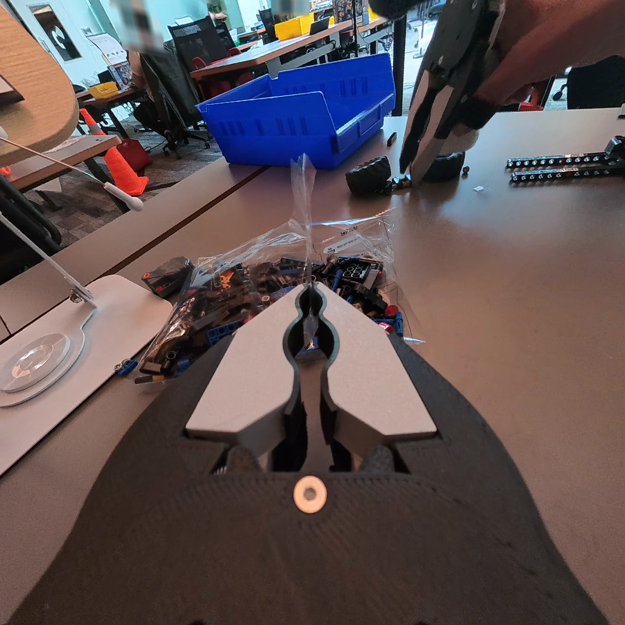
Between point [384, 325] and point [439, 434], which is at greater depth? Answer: Point [384, 325].
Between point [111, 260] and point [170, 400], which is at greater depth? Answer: Point [111, 260].
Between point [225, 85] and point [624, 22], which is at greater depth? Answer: Point [225, 85].
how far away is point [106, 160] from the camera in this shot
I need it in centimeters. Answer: 248.4 centimeters.
